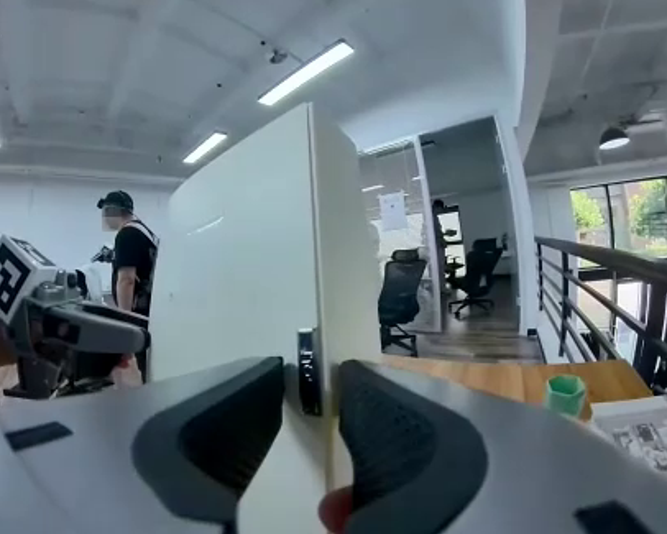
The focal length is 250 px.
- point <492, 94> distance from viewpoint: 206.0 centimeters
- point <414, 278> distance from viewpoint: 258.9 centimeters
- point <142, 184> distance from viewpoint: 390.6 centimeters
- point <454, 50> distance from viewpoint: 212.5 centimeters
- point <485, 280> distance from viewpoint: 307.4 centimeters
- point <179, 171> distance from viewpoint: 422.6 centimeters
